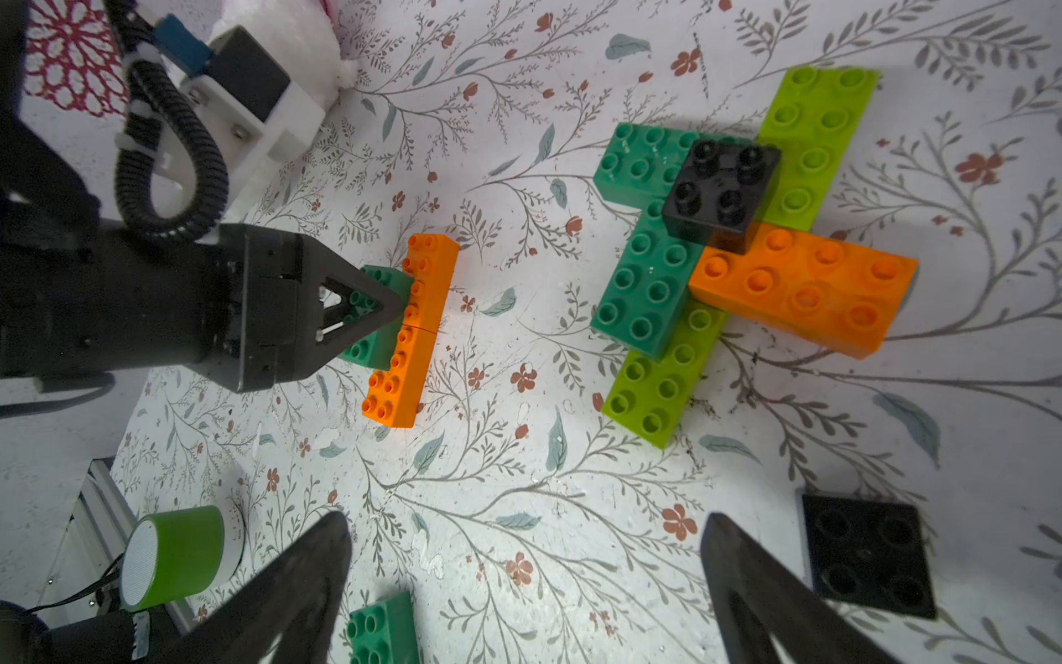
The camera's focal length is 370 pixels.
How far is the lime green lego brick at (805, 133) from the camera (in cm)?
14.0
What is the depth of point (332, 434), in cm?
30.0
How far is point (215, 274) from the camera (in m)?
0.155
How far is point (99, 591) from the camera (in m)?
0.371
